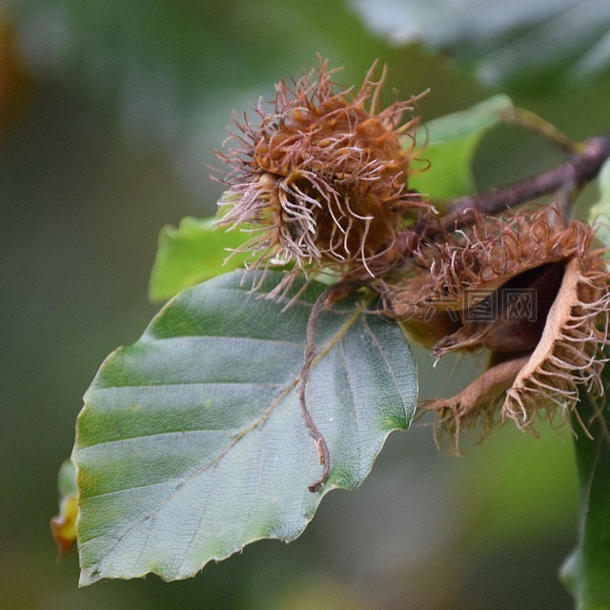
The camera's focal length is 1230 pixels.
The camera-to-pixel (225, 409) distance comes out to 0.143 m.
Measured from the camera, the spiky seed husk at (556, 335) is 0.135 m away.
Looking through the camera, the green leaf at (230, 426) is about 0.142 m away.
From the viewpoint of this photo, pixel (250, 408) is 0.143 m away.
